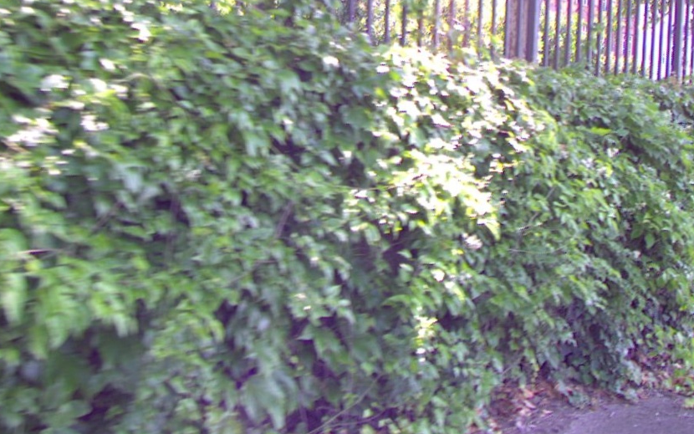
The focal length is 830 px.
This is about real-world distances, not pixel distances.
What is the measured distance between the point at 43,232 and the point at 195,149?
22.8 inches

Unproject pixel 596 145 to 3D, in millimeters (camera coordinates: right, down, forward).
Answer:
(1414, -399, 4828)

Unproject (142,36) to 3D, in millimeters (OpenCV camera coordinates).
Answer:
(-712, -605, 2812)

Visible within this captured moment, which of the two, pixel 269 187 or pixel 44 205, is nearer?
pixel 44 205

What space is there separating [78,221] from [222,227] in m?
0.54

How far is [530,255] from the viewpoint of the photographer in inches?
166

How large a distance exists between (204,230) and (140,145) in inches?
13.9

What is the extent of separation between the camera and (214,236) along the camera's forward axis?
9.27ft

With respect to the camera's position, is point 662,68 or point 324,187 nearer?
point 324,187

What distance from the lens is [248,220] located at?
3.02 m

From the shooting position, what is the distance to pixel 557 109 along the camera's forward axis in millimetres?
4715

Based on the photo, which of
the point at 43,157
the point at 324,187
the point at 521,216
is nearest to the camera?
the point at 43,157

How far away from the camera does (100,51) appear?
2.69 metres

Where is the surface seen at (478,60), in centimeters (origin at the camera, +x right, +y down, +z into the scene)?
(69, -79, 437)

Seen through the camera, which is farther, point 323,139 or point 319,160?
point 319,160

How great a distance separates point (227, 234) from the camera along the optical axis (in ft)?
9.46

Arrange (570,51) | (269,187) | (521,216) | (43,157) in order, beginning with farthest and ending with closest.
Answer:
(570,51)
(521,216)
(269,187)
(43,157)

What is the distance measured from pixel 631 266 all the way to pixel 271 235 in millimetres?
2549

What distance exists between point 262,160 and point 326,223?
0.33m

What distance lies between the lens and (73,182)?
2.37 meters

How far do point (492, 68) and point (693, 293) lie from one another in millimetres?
2474

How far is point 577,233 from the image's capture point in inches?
171

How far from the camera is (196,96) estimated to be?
9.10ft
